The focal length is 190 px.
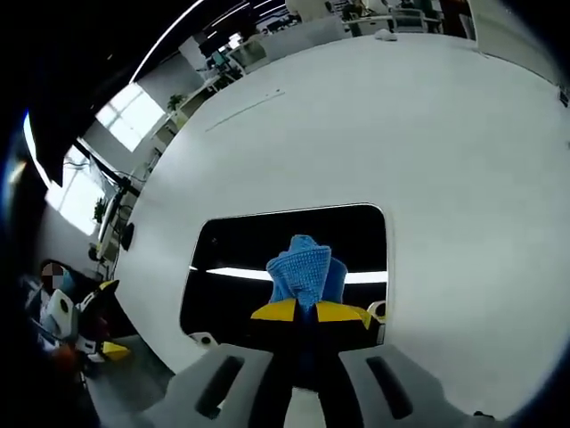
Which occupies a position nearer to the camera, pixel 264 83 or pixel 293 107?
pixel 293 107

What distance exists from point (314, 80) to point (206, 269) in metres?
0.434

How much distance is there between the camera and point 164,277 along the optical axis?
246 mm

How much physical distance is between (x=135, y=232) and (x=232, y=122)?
1.454 feet

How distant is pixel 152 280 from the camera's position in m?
0.262

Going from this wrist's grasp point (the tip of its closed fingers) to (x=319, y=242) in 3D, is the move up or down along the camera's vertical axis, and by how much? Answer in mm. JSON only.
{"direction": "up", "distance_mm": 34}

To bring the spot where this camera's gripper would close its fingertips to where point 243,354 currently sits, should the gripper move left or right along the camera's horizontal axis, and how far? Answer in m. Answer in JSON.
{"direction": "left", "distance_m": 0.030}

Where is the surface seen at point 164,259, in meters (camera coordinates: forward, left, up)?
(0.269, 0.235, -0.075)

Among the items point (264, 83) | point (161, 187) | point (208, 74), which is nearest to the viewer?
point (161, 187)

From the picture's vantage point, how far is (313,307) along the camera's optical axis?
9.8 cm

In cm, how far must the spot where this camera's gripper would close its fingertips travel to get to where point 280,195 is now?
11.8

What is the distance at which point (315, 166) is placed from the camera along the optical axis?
0.208 meters

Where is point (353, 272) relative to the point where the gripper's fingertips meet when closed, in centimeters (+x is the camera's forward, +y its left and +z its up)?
(0.6, -3.2, 1.3)

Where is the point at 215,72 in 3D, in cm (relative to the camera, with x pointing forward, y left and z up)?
(290.1, 173.9, 314.4)

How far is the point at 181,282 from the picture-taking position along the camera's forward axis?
0.727 feet

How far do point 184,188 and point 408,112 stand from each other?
425mm

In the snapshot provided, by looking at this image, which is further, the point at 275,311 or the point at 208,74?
the point at 208,74

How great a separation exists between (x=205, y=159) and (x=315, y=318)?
39.5 cm

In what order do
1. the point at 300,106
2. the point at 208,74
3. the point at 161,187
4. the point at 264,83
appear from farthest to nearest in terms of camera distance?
1. the point at 208,74
2. the point at 264,83
3. the point at 161,187
4. the point at 300,106

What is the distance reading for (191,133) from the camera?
0.592 metres

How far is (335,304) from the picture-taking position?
0.096m

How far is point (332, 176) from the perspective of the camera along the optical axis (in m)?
0.191

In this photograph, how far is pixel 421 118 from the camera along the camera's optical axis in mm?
175

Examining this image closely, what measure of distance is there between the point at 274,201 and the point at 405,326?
17.7 centimetres

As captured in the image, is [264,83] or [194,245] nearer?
[194,245]

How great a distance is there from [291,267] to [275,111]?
1.093 ft

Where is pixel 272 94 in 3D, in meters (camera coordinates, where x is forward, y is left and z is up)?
(0.396, 0.057, 0.306)
